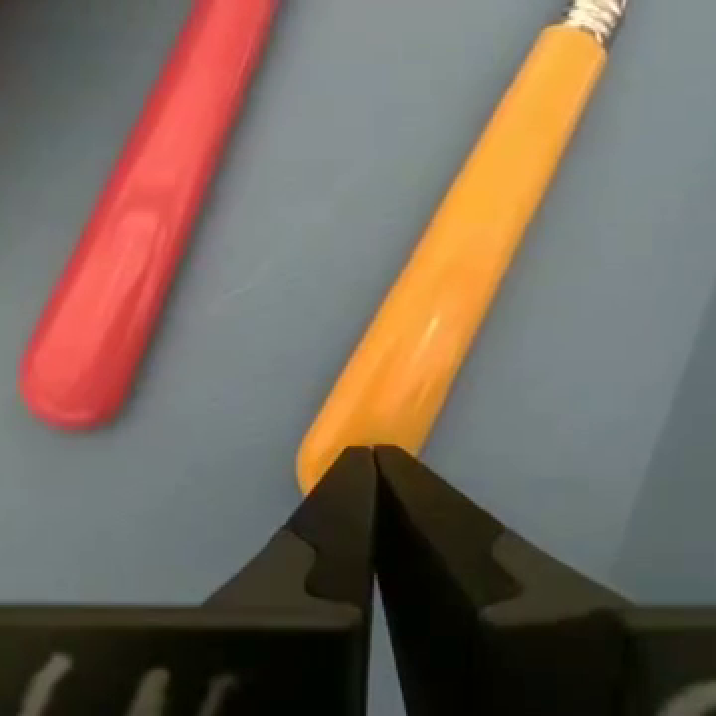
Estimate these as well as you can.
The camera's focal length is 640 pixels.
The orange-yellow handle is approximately 15 millimeters in width.
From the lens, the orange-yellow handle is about 104 millimeters away.
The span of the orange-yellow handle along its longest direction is 81 millimeters.
